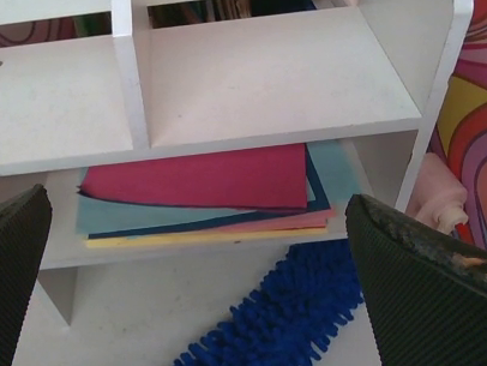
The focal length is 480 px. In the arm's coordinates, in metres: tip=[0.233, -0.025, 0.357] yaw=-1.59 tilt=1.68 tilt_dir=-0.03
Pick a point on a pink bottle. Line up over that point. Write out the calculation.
Pink bottle: pixel (439, 197)
Where the gripper would land: (222, 345)
Offset right in the picture ≈ 0.219 m
Offset up in the picture ≈ 0.225 m
Picture right, in the arm's axes = (cos(yaw), sin(yaw)) = (cos(-1.59), sin(-1.59)) = (-0.019, -1.000)
Picture up, in the arm's axes = (-sin(yaw), cos(yaw)) = (1.000, -0.019)
Move = offset right × picture right + offset up × picture up = 0.219 × (-0.019, -1.000) + 0.225 × (1.000, -0.019) = (0.221, -0.223) m
Goal = tip + move = (0.233, -0.025) + (0.221, -0.223) = (0.454, -0.248) m
Length of the move = √(0.221² + (-0.223)²) = 0.314 m
Lined up before moving (within 0.02 m)? 0.314 ≥ 0.02, so no
